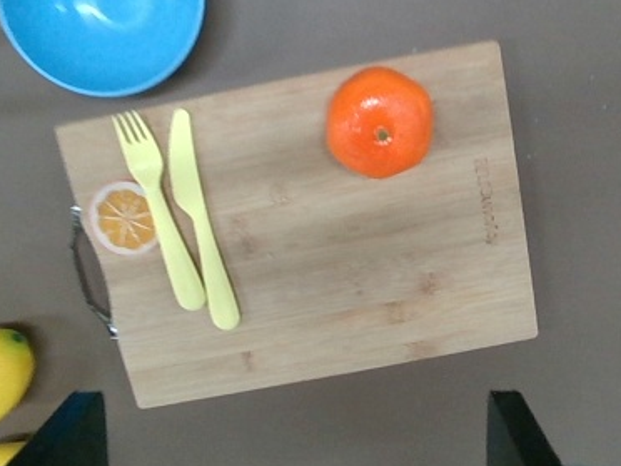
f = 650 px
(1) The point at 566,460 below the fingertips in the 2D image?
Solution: yes
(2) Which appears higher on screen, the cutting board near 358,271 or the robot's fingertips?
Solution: the cutting board near 358,271
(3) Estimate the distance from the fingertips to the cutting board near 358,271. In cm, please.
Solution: 34
